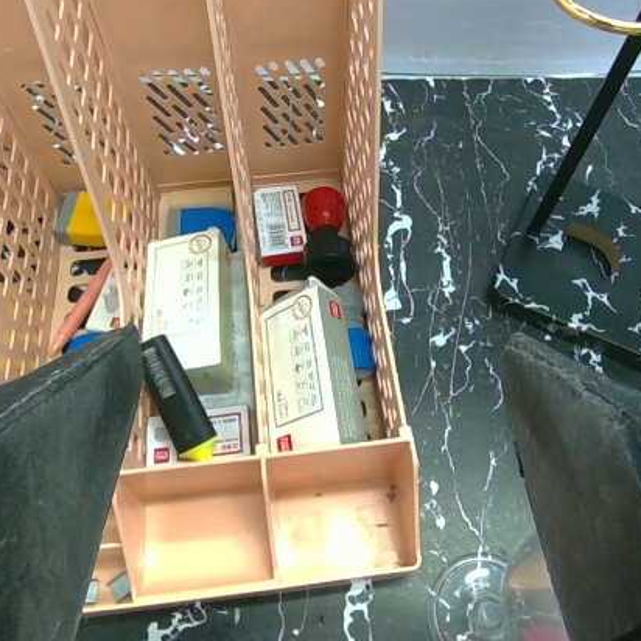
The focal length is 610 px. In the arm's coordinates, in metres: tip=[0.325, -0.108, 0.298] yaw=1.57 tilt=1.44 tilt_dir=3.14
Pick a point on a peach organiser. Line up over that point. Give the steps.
Peach organiser: at (308, 509)
Going straight down, the gripper lands at: (314, 539)
Gap right in the image ≈ -0.004 m
Gap up in the image ≈ 0.018 m
Image right, in the arm's axes = (cos(yaw), sin(yaw)) = (cos(1.57), sin(1.57)) = (0.001, 1.000)
Image up, in the arm's axes = (-sin(yaw), cos(yaw)) = (-1.000, 0.001)
Move = gap right * image right + gap up * image up = -0.004 * (0.001, 1.000) + 0.018 * (-1.000, 0.001) = (-0.018, -0.004) m
Target = tip + move = (0.325, -0.108) + (-0.018, -0.004) = (0.307, -0.112) m
Length of the move = sqrt((-0.018)^2 + (-0.004)^2) = 0.018 m
Already lined up (within 0.02 m)? 0.018 < 0.02, so yes
